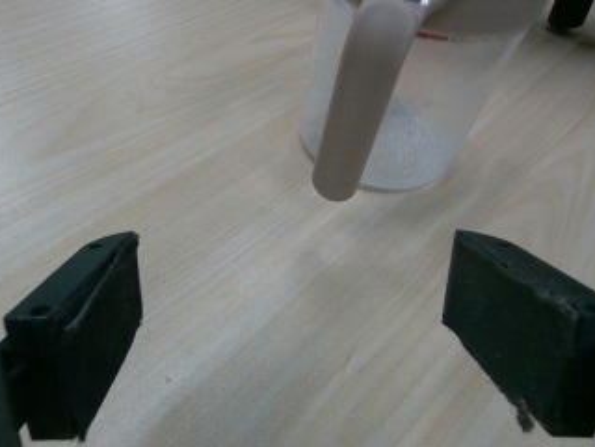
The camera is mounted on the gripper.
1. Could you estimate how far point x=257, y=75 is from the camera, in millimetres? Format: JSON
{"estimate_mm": 246}
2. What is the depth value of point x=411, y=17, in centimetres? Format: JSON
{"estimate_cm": 11.3}
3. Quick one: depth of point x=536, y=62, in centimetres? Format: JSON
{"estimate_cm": 30.1}
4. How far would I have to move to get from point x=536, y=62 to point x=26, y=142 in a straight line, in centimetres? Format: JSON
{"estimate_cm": 33.1}
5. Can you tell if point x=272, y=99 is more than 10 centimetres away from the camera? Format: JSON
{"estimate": true}
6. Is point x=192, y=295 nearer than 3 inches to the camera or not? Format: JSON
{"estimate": false}
